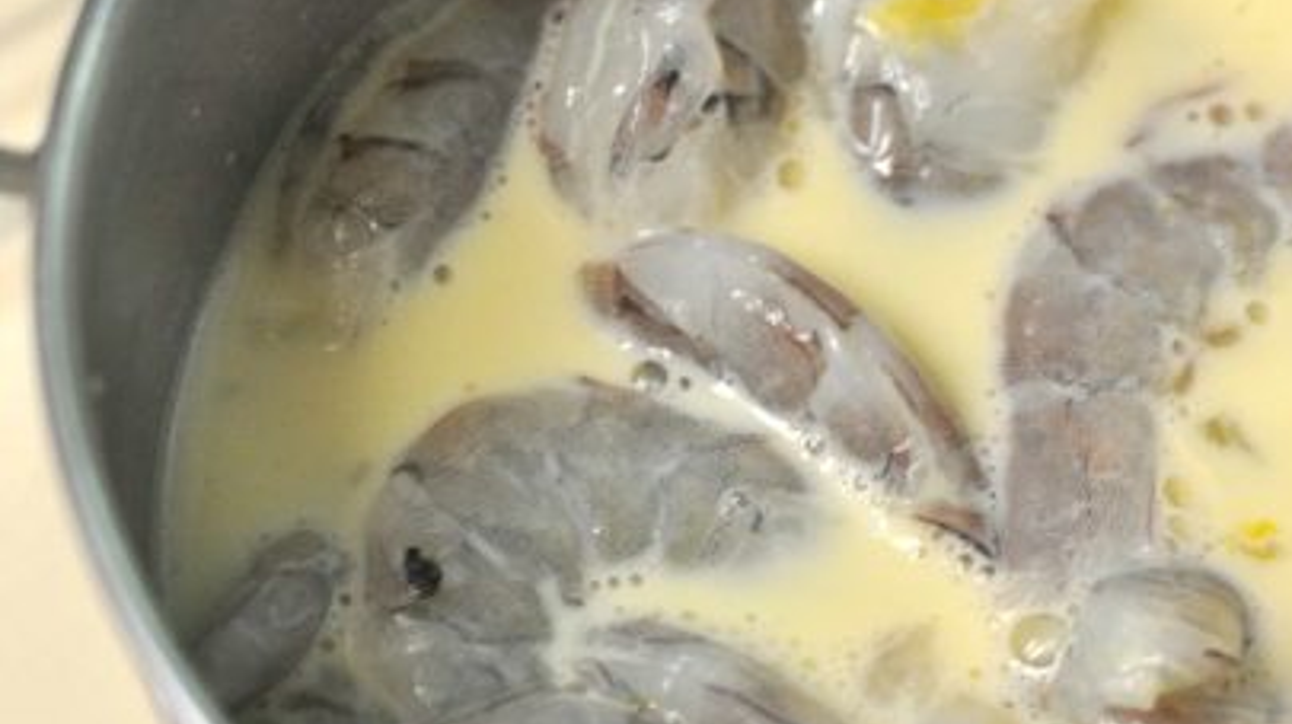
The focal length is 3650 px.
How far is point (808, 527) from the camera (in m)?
0.382
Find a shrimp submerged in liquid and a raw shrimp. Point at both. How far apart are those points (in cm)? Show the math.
Shrimp submerged in liquid: pixel (799, 362), depth ≈ 38.8 cm
Raw shrimp: pixel (1213, 237), depth ≈ 40.2 cm
Gap across the image ≈ 4.7 cm
Depth gap = 40.2 - 38.8 = 1.4 cm
Distance = sqrt(gap across the image^2 + depth gap^2) = sqrt(4.7^2 + 1.4^2) = 4.9 cm
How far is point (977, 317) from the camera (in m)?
0.399
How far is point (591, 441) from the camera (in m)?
0.380
